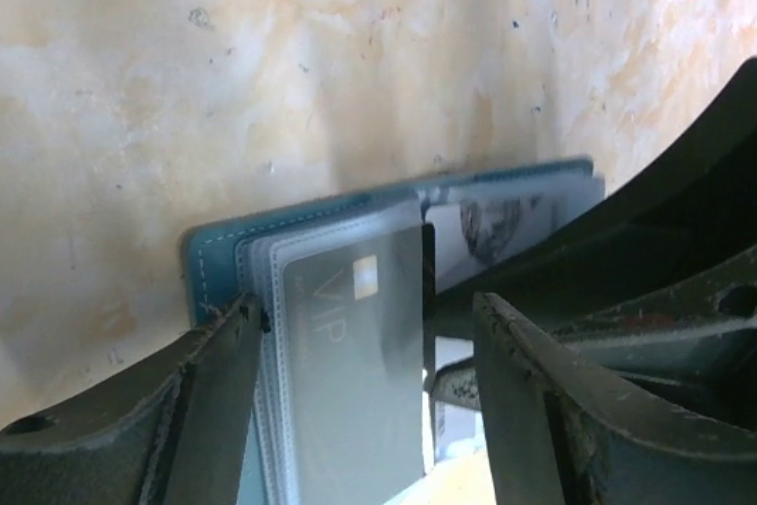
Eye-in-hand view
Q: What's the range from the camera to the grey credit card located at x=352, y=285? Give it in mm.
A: 164
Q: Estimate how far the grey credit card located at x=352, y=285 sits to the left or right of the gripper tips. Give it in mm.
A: left by 3
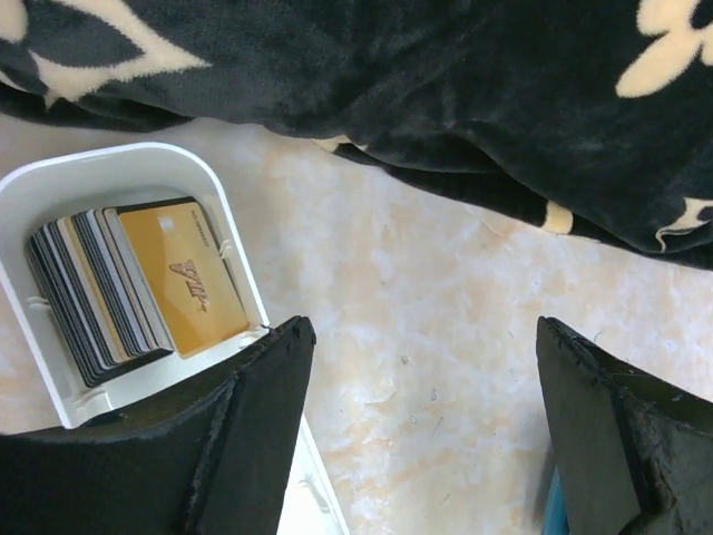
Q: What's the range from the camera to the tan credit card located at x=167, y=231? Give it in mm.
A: 283
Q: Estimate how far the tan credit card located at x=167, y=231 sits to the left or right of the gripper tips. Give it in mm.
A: left by 152
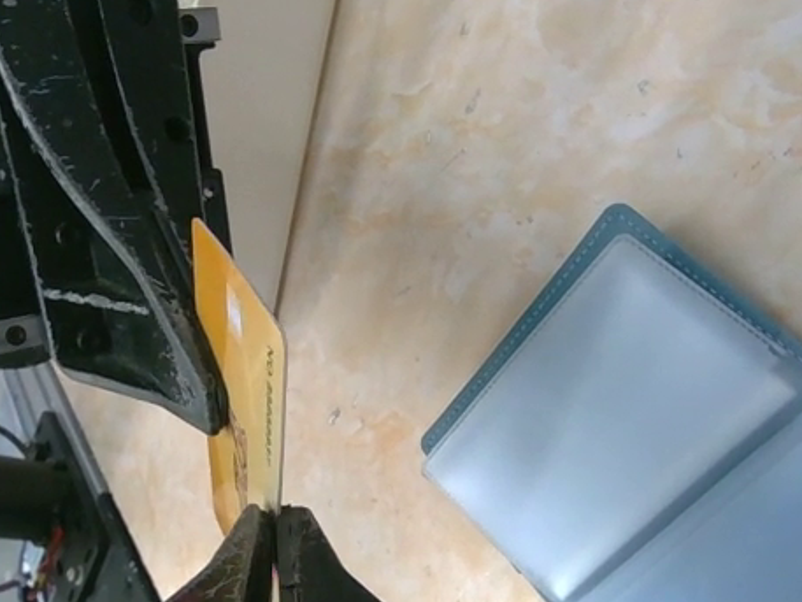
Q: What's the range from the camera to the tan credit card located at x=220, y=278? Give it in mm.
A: 153
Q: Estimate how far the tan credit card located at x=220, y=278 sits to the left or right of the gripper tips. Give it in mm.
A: left by 12
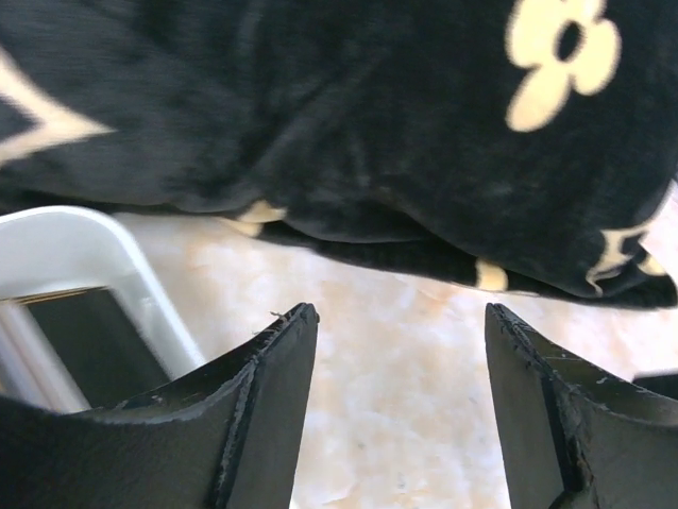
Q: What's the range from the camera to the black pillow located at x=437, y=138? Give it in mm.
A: 296
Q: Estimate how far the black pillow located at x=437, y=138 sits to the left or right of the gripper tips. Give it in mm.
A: right by 24
